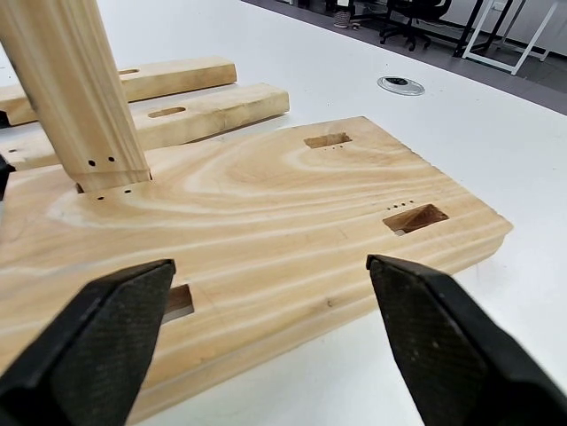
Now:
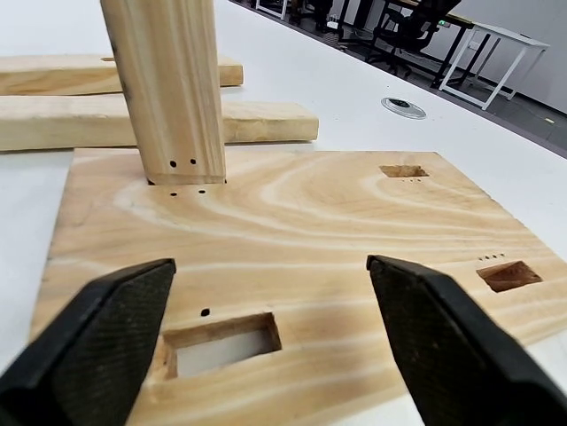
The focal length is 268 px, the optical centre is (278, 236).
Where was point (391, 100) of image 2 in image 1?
[387, 79]
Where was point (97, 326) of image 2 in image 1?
on the gripper
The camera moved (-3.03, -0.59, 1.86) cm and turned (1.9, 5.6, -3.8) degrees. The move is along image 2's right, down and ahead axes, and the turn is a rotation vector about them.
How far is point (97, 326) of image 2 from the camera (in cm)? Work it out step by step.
In image 1: it moves with the camera, so can't triangulate
Depth by eye ≈ 6.1 cm
